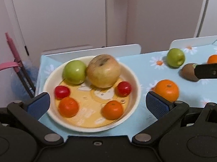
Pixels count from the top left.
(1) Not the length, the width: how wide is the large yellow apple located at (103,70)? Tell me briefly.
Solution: Close to 6.9 cm.
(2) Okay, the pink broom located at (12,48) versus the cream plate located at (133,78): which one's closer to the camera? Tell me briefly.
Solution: The cream plate, it seems.
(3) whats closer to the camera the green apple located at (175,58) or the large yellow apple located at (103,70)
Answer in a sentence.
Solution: The large yellow apple is closest.
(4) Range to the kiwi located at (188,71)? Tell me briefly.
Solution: 34.2 cm, roughly.
